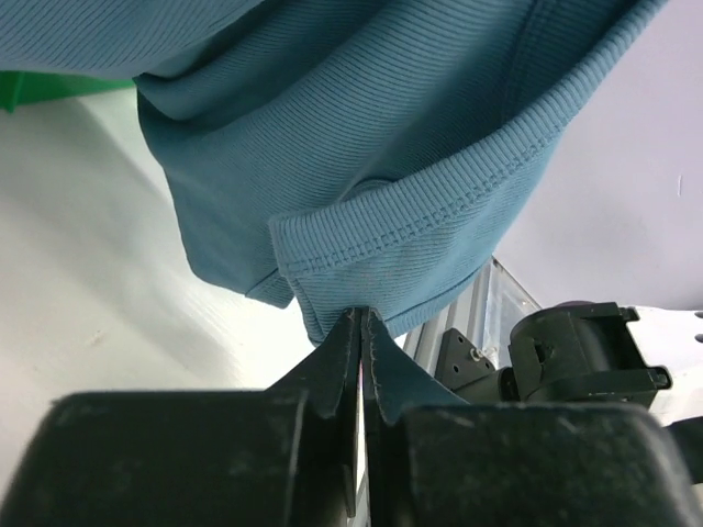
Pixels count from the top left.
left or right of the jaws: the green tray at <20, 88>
Left
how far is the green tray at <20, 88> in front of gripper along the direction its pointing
Roughly 0.131 meters
